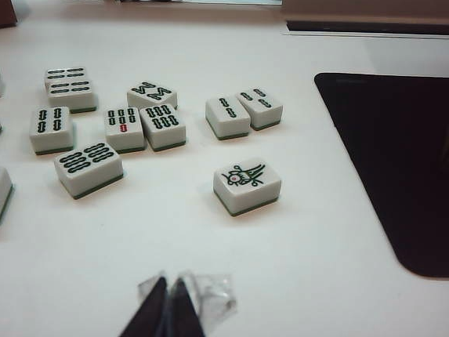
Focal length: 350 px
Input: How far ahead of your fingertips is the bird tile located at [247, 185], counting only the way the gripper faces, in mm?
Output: 152 mm
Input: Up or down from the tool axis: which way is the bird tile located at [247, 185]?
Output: down
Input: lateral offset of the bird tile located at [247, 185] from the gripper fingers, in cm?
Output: 3.9 cm right
